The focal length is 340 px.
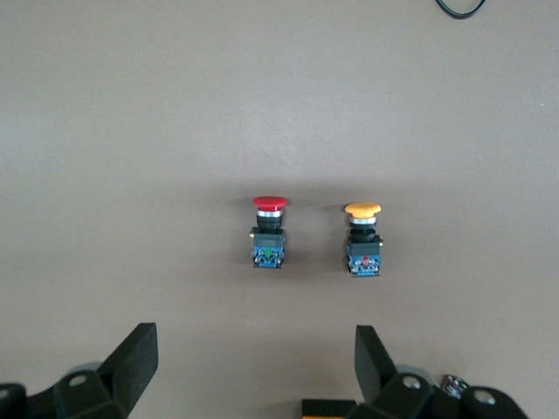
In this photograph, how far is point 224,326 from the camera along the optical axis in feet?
1.399

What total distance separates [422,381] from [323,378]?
14.40 inches

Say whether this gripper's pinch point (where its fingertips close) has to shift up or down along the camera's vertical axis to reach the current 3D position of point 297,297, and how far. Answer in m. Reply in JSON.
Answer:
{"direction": "down", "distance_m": 0.047}

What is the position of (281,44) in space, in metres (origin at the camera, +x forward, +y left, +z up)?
(0.371, 0.000, 0.184)

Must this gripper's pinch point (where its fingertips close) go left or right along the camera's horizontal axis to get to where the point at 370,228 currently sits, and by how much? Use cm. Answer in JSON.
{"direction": "right", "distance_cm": 11.0}

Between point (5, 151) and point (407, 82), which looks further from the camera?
point (5, 151)

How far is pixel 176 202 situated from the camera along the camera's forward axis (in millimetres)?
404

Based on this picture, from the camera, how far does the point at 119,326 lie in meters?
0.432

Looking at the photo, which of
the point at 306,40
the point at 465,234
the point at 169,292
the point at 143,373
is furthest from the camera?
the point at 169,292

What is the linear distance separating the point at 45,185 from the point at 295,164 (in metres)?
0.304

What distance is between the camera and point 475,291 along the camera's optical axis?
406mm

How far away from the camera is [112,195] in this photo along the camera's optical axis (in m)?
0.405

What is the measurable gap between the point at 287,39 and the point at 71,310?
0.426 meters

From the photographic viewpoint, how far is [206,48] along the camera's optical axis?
1.228 ft

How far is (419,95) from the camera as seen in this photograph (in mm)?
373

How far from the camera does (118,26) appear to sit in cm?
37.5

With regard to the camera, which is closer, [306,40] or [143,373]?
[143,373]

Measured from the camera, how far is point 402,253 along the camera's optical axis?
1.320 feet

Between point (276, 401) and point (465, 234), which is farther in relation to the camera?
point (276, 401)

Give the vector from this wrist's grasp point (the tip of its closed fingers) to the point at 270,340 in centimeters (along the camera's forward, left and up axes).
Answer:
(26.3, 0.4, -10.4)

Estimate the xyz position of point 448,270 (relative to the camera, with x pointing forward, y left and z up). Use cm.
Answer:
(40.3, -20.0, -7.1)

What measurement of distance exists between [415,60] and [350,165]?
0.133 metres

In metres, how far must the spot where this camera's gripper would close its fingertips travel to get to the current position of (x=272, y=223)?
0.216

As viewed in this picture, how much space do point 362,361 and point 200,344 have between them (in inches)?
13.60

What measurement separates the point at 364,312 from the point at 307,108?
25.5cm

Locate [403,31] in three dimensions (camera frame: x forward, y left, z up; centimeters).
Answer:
(36.3, -13.2, 19.4)

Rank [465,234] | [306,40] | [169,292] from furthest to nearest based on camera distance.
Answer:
[169,292], [465,234], [306,40]
